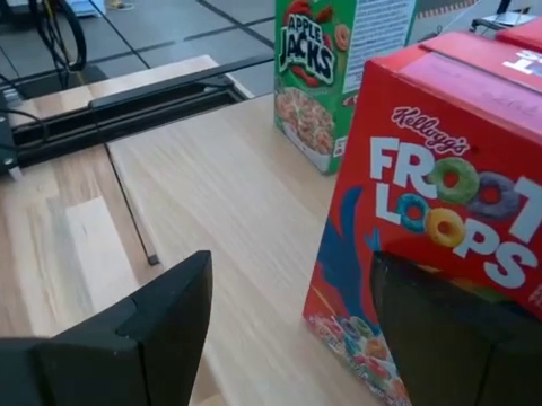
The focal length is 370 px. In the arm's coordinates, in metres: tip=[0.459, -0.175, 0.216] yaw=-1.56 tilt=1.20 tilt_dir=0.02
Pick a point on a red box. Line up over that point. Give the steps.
Red box: pixel (507, 223)
Spot straight below the gripper: (287, 368)
Error right in the image ≈ 0.041 m
Error up in the image ≈ -0.016 m (measured parallel to the ground, though from here the point appears above the landing spot)
Image right, in the arm's axes = (cos(yaw), sin(yaw)) = (cos(-1.56), sin(-1.56)) = (0.011, -1.000)
Image up, in the arm's axes = (-sin(yaw), cos(yaw)) = (1.000, 0.011)
Move = error right · image right + error up · image up = 0.041 · (0.011, -1.000) + (-0.016) · (1.000, 0.011) = (-0.016, -0.041) m
New position = tip + move = (0.459, -0.175) + (-0.016, -0.041) = (0.443, -0.216) m
Distance to move = √((-0.016)² + (-0.041)²) = 0.044 m
Lined up before moving (within 0.02 m)? 0.044 ≥ 0.02, so no
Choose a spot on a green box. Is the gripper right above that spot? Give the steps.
Green box: pixel (334, 33)
Spot straight below the gripper: (287, 368)
Error right in the image ≈ 0.028 m
Error up in the image ≈ 0.124 m
Image right, in the arm's axes = (cos(yaw), sin(yaw)) = (cos(-1.56), sin(-1.56)) = (0.011, -1.000)
Image up, in the arm's axes = (-sin(yaw), cos(yaw)) = (1.000, 0.011)
Move = error right · image right + error up · image up = 0.028 · (0.011, -1.000) + 0.124 · (1.000, 0.011) = (0.124, -0.027) m
New position = tip + move = (0.459, -0.175) + (0.124, -0.027) = (0.583, -0.202) m
Distance to move = √(0.124² + (-0.027)²) = 0.127 m
Lined up (within 0.02 m)? 0.127 ≥ 0.02, so no
